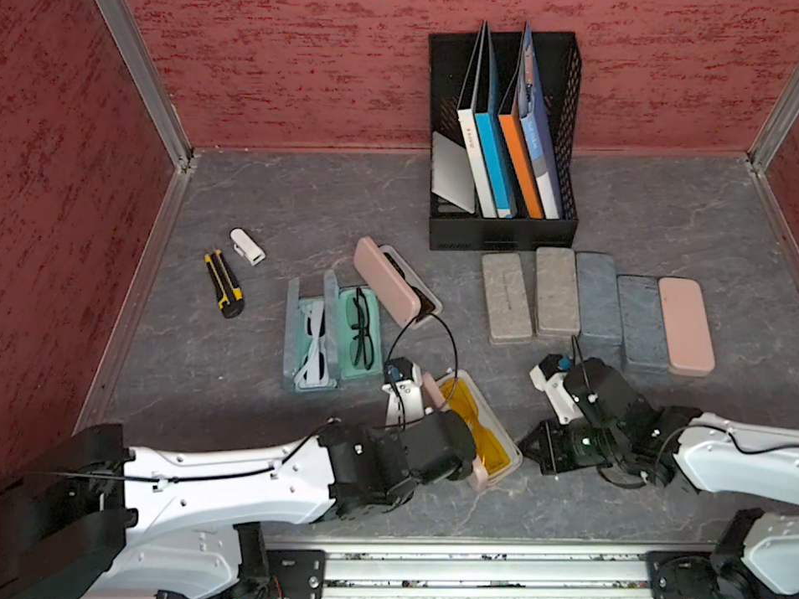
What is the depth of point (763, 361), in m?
0.954
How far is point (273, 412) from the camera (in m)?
0.891
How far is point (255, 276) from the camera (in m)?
1.048
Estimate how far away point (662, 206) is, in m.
1.152
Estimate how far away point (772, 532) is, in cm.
62.6
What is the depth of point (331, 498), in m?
0.541
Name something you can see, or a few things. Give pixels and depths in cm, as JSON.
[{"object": "pink case dark sunglasses", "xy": [412, 305], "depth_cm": 92.6}, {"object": "small white cylinder", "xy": [245, 245], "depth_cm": 105.3}, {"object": "black mesh file holder", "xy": [455, 226], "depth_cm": 102.9}, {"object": "white grey book", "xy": [455, 176], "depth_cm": 111.4}, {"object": "teal book", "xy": [499, 175], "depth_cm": 94.9}, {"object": "blue folder", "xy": [547, 174], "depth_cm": 94.7}]
